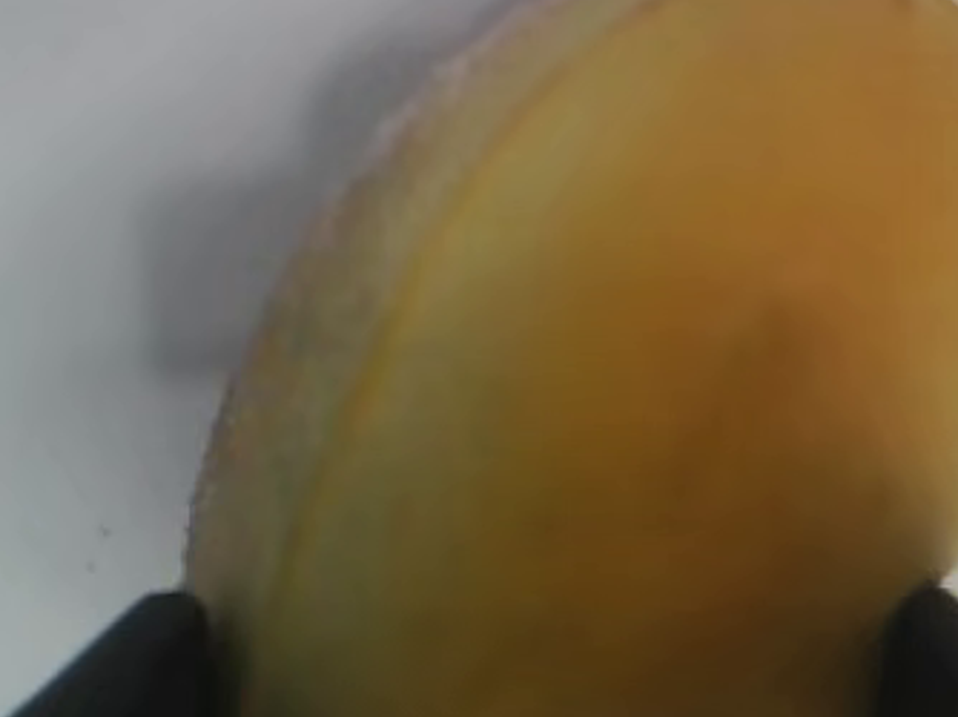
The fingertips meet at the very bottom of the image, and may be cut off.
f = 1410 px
alignment offset from the gripper's centerline to the bread at pixel 664,454	right by 0.008 m, up by 0.028 m
